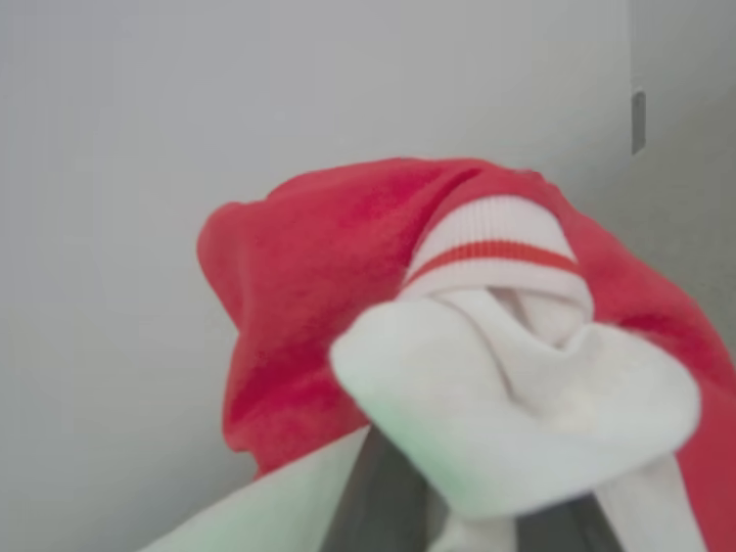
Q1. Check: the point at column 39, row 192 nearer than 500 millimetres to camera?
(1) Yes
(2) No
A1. (1)

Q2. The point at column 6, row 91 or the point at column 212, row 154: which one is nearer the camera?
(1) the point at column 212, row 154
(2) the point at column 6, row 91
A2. (2)

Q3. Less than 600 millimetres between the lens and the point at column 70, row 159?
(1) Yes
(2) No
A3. (1)

